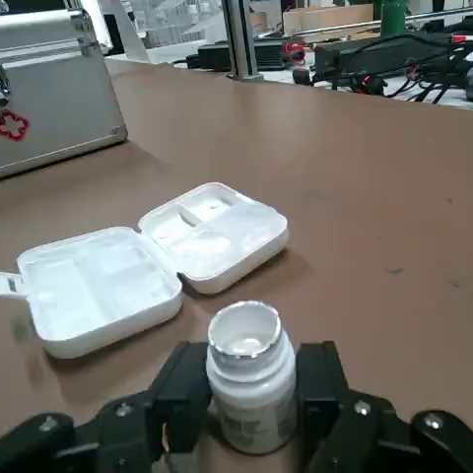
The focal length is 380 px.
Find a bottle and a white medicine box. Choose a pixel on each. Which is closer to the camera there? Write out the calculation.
Bottle: at (250, 364), depth ≈ 11.9 cm
White medicine box: at (101, 286), depth ≈ 22.6 cm
Comparison: 11.9 < 22.6
Answer: bottle
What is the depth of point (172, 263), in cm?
23.9
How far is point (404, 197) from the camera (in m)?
0.311
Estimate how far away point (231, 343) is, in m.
0.126
